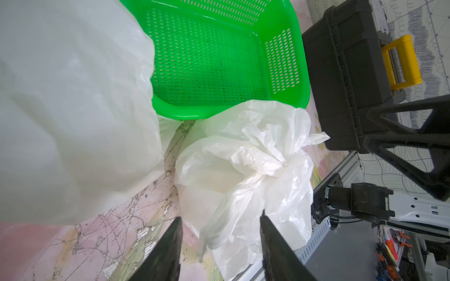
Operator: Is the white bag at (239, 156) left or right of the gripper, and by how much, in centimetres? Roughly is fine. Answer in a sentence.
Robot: To be in line with the white bag at (239, 156), the fingertips should slide 2 cm to the right.
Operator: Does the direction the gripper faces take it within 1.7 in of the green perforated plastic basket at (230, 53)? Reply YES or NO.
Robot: NO
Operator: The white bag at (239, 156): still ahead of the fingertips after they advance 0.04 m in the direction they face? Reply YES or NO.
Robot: YES
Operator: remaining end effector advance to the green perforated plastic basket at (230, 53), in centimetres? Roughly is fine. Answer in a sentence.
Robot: The approach-axis offset between the TCP and the green perforated plastic basket at (230, 53) is 36 cm.
